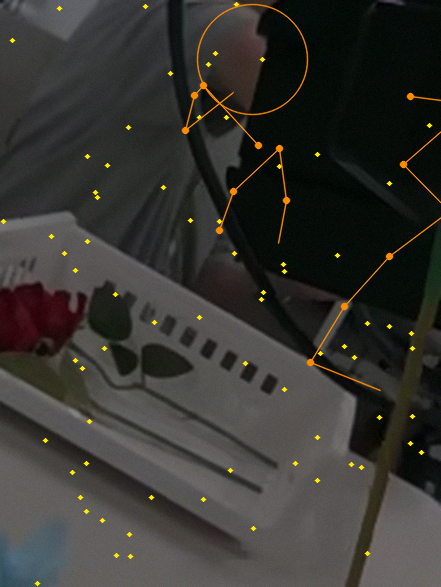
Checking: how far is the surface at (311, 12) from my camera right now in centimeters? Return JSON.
{"value_cm": 18.2}
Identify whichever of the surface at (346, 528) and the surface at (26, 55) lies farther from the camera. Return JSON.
{"value": "surface at (26, 55)"}
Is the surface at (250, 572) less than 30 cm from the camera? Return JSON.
{"value": false}
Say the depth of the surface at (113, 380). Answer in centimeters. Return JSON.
{"value_cm": 89.6}
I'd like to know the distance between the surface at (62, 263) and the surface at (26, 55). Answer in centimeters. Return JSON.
{"value_cm": 61.7}
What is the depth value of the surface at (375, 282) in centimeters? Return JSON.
{"value_cm": 17.7}
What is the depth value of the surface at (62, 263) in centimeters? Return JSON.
{"value_cm": 97.2}
